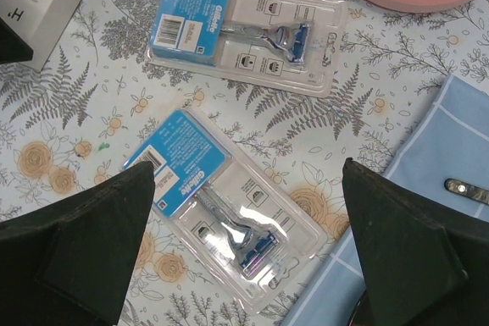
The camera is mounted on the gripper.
Where would you grab the slim white cardboard box at column 39, row 4, its left or right side, to pull it out toward the nearest side edge of the image?
Left

To find the slim white cardboard box at column 39, row 4 in a copy of this photo flipped top-to-bottom, should you look on the left or right?
Left

